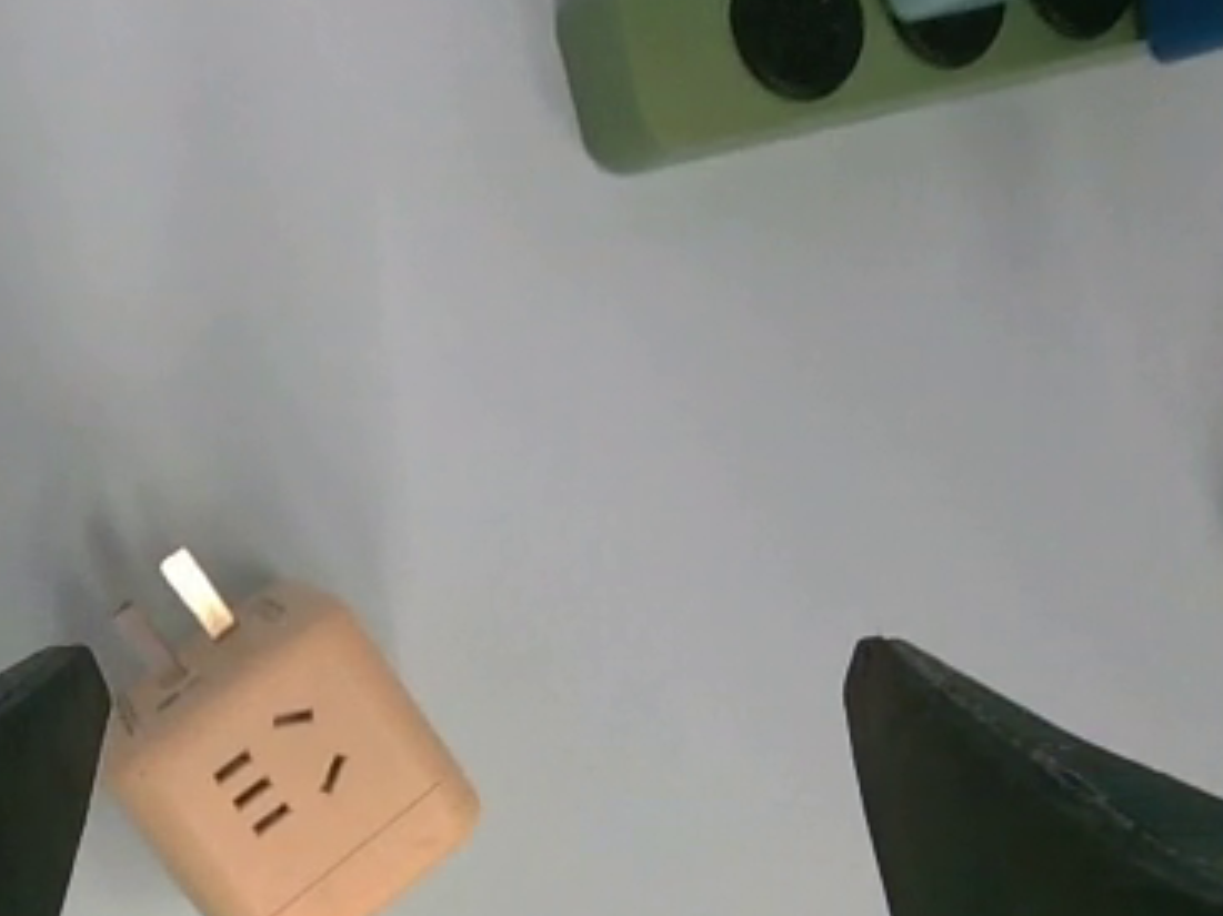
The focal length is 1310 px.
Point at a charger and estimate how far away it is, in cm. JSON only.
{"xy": [278, 764], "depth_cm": 25.2}
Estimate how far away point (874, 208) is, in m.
0.36
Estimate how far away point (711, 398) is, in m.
0.34
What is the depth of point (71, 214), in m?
0.28
